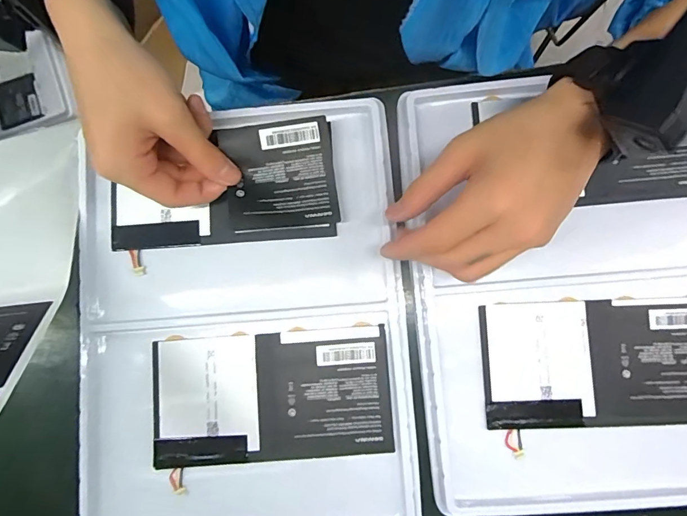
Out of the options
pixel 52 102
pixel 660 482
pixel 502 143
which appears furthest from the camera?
pixel 52 102

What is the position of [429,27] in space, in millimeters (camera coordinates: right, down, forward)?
(56, -150, 265)

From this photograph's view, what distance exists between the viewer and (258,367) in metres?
0.313

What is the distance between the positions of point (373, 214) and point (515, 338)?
143 millimetres

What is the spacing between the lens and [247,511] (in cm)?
30.6

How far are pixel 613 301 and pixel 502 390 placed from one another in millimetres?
109

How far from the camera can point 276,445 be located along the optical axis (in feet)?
1.007

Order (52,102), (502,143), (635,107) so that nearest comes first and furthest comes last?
(635,107)
(502,143)
(52,102)

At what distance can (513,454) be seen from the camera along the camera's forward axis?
306mm

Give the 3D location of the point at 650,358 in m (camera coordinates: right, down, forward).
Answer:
(0.225, 0.074, 0.302)

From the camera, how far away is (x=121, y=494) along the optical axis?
0.308 m

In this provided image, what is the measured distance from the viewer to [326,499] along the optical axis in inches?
12.06

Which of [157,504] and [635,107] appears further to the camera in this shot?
[157,504]

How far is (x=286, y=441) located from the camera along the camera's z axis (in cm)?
30.7

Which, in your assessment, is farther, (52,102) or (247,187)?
(52,102)

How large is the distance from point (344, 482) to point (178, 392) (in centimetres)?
13.9

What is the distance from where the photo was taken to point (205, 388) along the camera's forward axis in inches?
12.38

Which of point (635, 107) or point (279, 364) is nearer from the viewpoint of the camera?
point (635, 107)

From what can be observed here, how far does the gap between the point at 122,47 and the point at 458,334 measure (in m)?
0.297

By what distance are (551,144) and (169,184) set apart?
245 millimetres

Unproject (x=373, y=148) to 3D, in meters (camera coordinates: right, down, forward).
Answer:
(0.024, -0.085, 0.321)

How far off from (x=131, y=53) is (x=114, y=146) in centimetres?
6.0

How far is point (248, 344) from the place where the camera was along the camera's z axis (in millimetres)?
316
